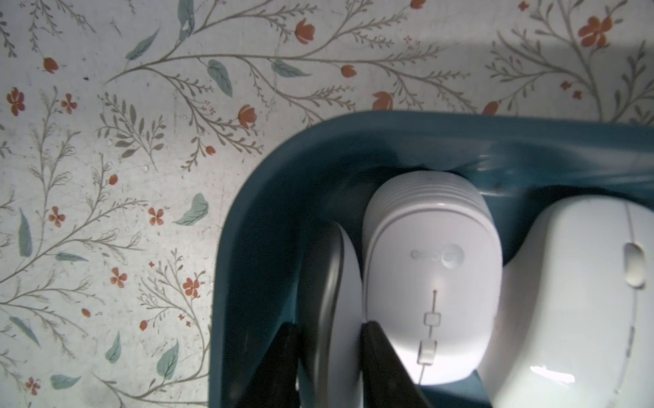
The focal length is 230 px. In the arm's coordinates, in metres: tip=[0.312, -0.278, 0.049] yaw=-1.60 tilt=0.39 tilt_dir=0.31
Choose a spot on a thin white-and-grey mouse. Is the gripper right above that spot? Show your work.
Thin white-and-grey mouse: pixel (332, 282)
Where the gripper would land: (326, 333)
Error right in the picture ≈ 0.004 m
Error up in the picture ≈ 0.025 m
Picture right, in the arm's axes = (cos(yaw), sin(yaw)) = (cos(-1.60), sin(-1.60)) = (-0.029, -1.000)
Picture up, in the arm's axes = (-sin(yaw), cos(yaw)) = (1.000, -0.029)
Move = error right × picture right + error up × picture up = 0.004 × (-0.029, -1.000) + 0.025 × (1.000, -0.029) = (0.025, -0.005) m
Goal = tip + move = (0.312, -0.278) + (0.025, -0.005) = (0.337, -0.283) m
Distance to move = √(0.025² + (-0.005)²) = 0.025 m
Lined up (within 0.02 m)? 0.025 ≥ 0.02, so no
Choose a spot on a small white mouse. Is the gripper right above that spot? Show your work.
Small white mouse: pixel (431, 275)
Where the gripper would land: (326, 333)
Error right in the picture ≈ 0.042 m
Error up in the picture ≈ 0.023 m
Picture right, in the arm's axes = (cos(yaw), sin(yaw)) = (cos(-1.60), sin(-1.60)) = (-0.029, -1.000)
Picture up, in the arm's axes = (-sin(yaw), cos(yaw)) = (1.000, -0.029)
Move = error right × picture right + error up × picture up = 0.042 × (-0.029, -1.000) + 0.023 × (1.000, -0.029) = (0.022, -0.043) m
Goal = tip + move = (0.312, -0.278) + (0.022, -0.043) = (0.334, -0.321) m
Distance to move = √(0.022² + (-0.043)²) = 0.048 m
Lined up (within 0.02 m)? 0.048 ≥ 0.02, so no
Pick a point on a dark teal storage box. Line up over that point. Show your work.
Dark teal storage box: pixel (247, 219)
Where the gripper would land: (326, 333)
Error right in the picture ≈ -0.021 m
Error up in the picture ≈ 0.048 m
Picture right, in the arm's axes = (cos(yaw), sin(yaw)) = (cos(-1.60), sin(-1.60)) = (-0.029, -1.000)
Picture up, in the arm's axes = (-sin(yaw), cos(yaw)) = (1.000, -0.029)
Move = error right × picture right + error up × picture up = -0.021 × (-0.029, -1.000) + 0.048 × (1.000, -0.029) = (0.049, 0.020) m
Goal = tip + move = (0.312, -0.278) + (0.049, 0.020) = (0.361, -0.258) m
Distance to move = √(0.049² + 0.020²) = 0.053 m
Lined up already (within 0.02 m)? 0.053 ≥ 0.02, so no
